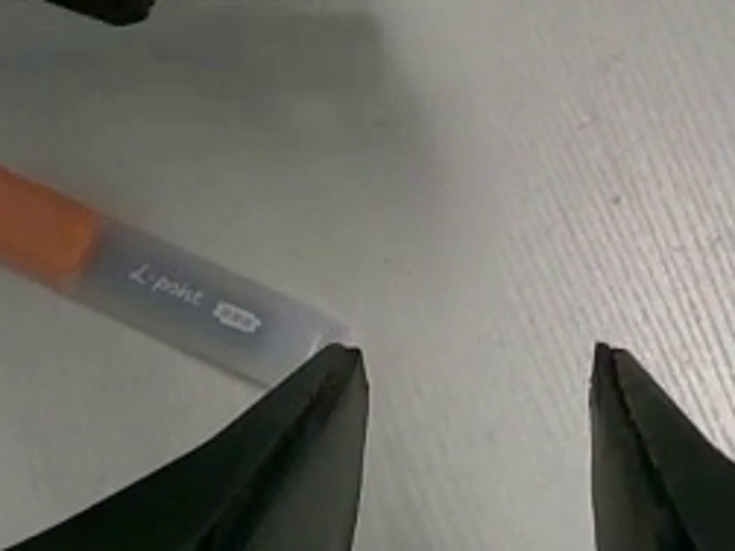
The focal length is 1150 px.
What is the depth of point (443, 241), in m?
0.321
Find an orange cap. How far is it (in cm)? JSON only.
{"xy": [7, 218], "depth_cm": 31.0}
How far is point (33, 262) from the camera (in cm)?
30.9
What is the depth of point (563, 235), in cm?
32.1
